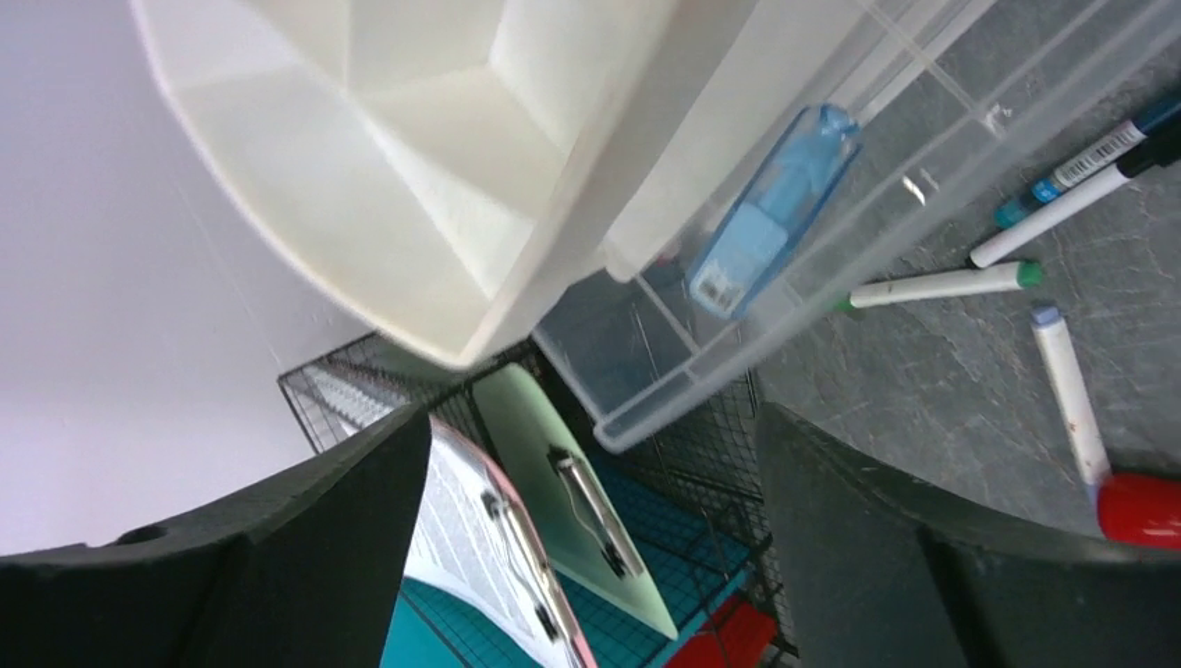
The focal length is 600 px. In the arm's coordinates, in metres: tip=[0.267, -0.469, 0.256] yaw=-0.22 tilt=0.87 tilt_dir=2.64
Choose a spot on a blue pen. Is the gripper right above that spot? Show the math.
Blue pen: at (1010, 216)
Where the gripper would land: (981, 161)
Gap right in the picture ≈ 0.020 m
Gap up in the picture ≈ -0.018 m
Picture right, in the arm's axes = (cos(yaw), sin(yaw)) = (cos(-0.22), sin(-0.22)) = (0.976, -0.218)
Picture up, in the arm's axes = (-sin(yaw), cos(yaw)) = (0.218, 0.976)
Move = gap right · picture right + gap up · picture up = 0.020 · (0.976, -0.218) + (-0.018) · (0.218, 0.976) = (0.016, -0.022) m
New position = tip + move = (0.267, -0.469) + (0.016, -0.022) = (0.283, -0.491) m
Distance to move = √(0.016² + (-0.022)²) = 0.027 m
Lined up (within 0.02 m)? 0.027 ≥ 0.02, so no
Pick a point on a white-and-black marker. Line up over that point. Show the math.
White-and-black marker: at (1153, 149)
Where the gripper would land: (981, 161)
Gap right in the picture ≈ 0.054 m
Gap up in the picture ≈ 0.022 m
Picture right, in the arm's axes = (cos(yaw), sin(yaw)) = (cos(-0.22), sin(-0.22)) = (0.976, -0.218)
Picture up, in the arm's axes = (-sin(yaw), cos(yaw)) = (0.218, 0.976)
Move = gap right · picture right + gap up · picture up = 0.054 · (0.976, -0.218) + 0.022 · (0.218, 0.976) = (0.058, 0.010) m
New position = tip + move = (0.267, -0.469) + (0.058, 0.010) = (0.325, -0.459) m
Distance to move = √(0.058² + 0.010²) = 0.059 m
Lined up to begin with (within 0.02 m)? 0.059 ≥ 0.02, so no
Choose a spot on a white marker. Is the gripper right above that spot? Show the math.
White marker: at (1052, 333)
Where the gripper would land: (981, 161)
Gap right in the picture ≈ 0.057 m
Gap up in the picture ≈ -0.064 m
Picture right, in the arm's axes = (cos(yaw), sin(yaw)) = (cos(-0.22), sin(-0.22)) = (0.976, -0.218)
Picture up, in the arm's axes = (-sin(yaw), cos(yaw)) = (0.218, 0.976)
Move = gap right · picture right + gap up · picture up = 0.057 · (0.976, -0.218) + (-0.064) · (0.218, 0.976) = (0.042, -0.075) m
New position = tip + move = (0.267, -0.469) + (0.042, -0.075) = (0.309, -0.544) m
Distance to move = √(0.042² + (-0.075)²) = 0.086 m
Lined up (within 0.02 m)? 0.086 ≥ 0.02, so no
